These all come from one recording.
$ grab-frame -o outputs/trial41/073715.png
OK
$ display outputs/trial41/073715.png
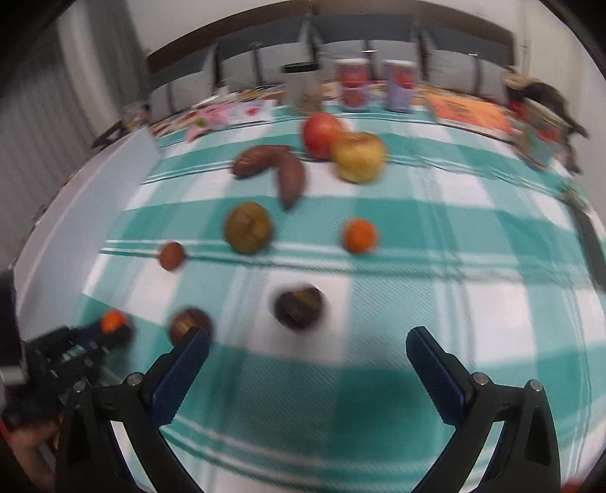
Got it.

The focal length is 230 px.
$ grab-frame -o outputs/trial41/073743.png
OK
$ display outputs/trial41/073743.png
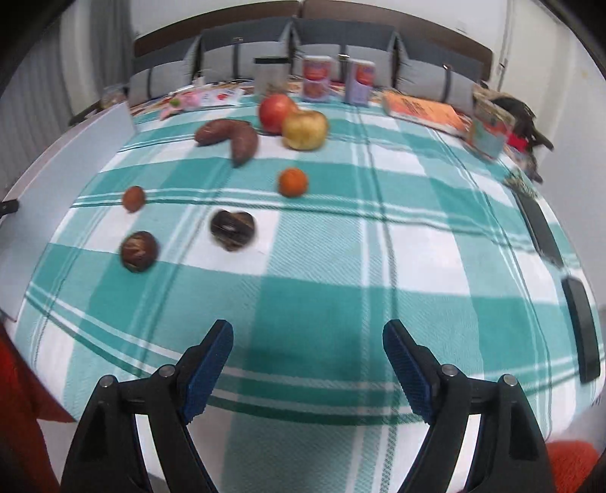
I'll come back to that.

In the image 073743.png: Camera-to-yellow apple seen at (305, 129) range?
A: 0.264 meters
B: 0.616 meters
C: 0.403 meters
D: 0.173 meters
A: 0.264 meters
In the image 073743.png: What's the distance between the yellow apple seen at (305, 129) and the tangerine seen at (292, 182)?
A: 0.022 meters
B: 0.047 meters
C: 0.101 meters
C: 0.101 meters
